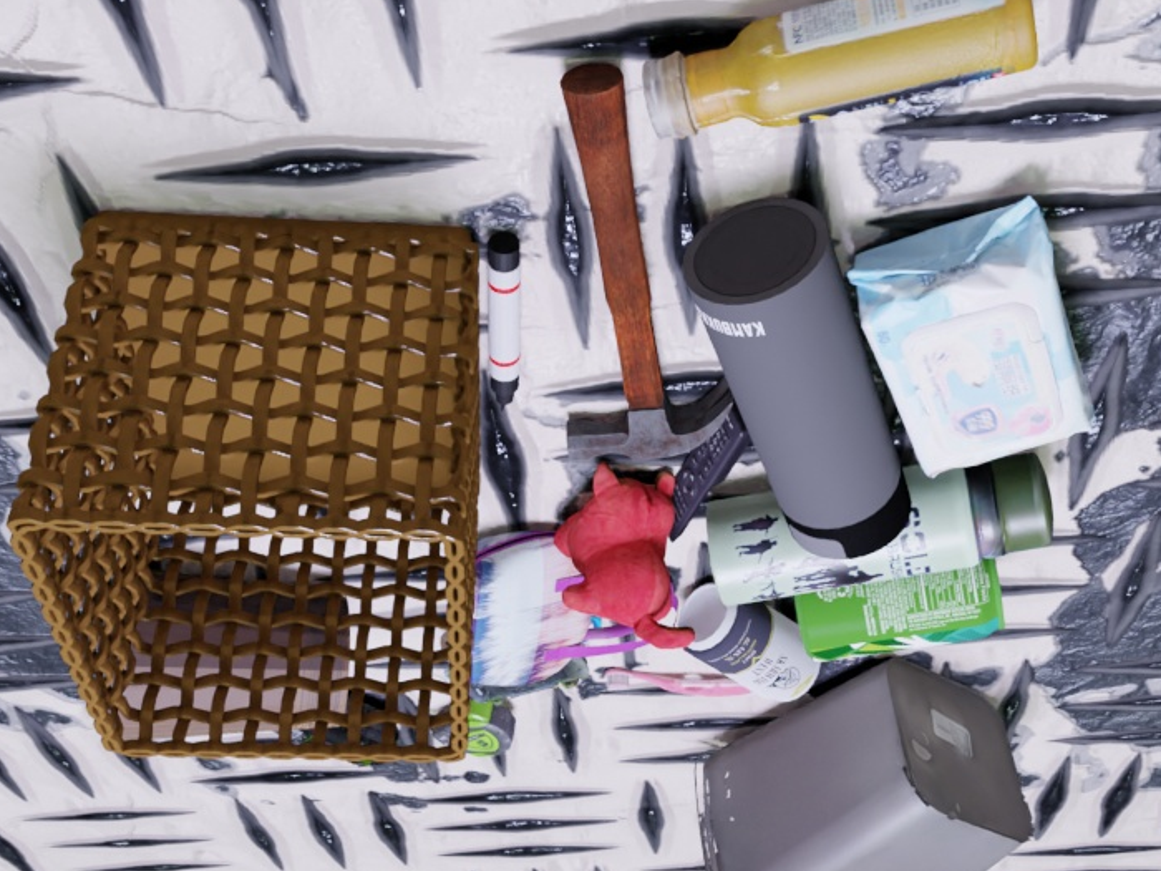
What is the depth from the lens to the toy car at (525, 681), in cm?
124.5
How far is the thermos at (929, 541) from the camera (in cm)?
105.2
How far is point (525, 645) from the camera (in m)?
1.192
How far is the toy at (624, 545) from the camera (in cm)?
104.0
